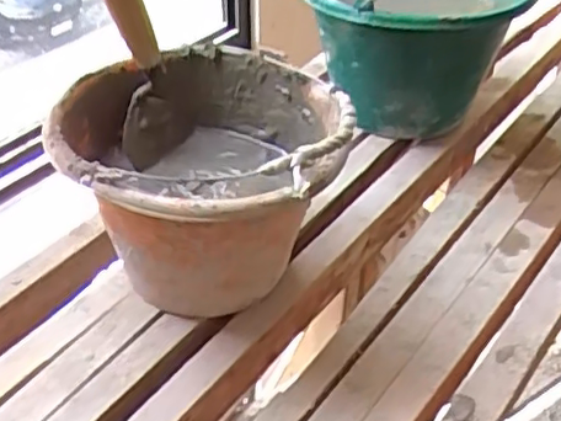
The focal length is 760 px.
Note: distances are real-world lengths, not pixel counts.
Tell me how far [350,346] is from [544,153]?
1.435 ft

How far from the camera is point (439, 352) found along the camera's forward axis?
0.705 m

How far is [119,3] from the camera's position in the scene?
0.685 meters

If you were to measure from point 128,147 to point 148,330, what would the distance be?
20.3 centimetres

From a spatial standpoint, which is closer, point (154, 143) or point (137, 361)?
point (137, 361)

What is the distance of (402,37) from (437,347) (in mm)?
345

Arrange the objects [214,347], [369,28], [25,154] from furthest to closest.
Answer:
[25,154]
[369,28]
[214,347]

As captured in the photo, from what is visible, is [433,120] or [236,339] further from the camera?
[433,120]

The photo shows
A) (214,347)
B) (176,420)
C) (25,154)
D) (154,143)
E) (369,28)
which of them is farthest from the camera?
(25,154)

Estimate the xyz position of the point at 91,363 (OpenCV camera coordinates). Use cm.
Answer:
(-16.7, 13.5, 66.5)

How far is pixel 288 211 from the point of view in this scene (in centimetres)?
60.2

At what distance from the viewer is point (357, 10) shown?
2.732 feet

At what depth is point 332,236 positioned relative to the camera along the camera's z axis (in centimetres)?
81.0

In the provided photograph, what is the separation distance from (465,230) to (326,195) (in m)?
0.164

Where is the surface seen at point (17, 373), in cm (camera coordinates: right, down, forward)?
(-22.3, 13.8, 63.9)

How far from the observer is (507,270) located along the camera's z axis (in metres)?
0.802

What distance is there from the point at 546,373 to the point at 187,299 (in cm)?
135.9

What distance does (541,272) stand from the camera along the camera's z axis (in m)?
0.794

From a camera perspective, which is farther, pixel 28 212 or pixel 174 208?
pixel 28 212

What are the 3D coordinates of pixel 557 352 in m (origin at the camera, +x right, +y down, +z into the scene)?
(0.657, 0.337, 1.812)

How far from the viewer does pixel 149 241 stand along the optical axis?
636 millimetres

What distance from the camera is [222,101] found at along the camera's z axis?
2.516 feet

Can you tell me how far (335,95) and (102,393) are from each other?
31.7 cm
